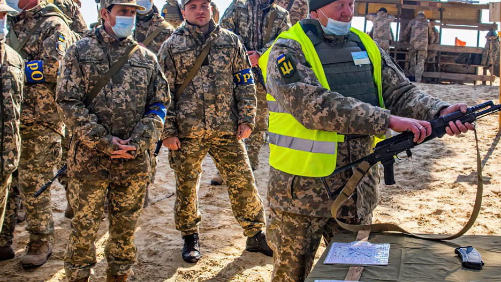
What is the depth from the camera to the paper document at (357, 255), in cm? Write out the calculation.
Edge pixels: (327, 253), (389, 253)
Actual span across the line of sight ≈ 28.8 cm
Span in the image = 389 − 327 = 62 px
Focal length ≈ 510 px
Depth = focal length × actual span ÷ span in the image = 510 × 28.8 ÷ 62 = 236.9 cm
